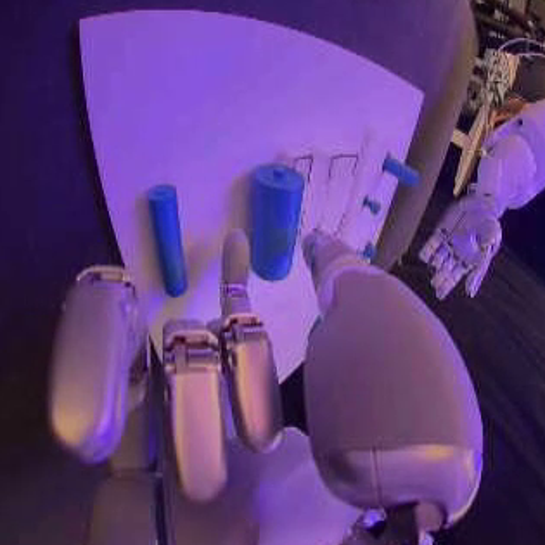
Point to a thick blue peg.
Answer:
277,220
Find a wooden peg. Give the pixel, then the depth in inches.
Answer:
not in this picture
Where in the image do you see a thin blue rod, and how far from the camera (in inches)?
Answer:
168,241, 4 inches
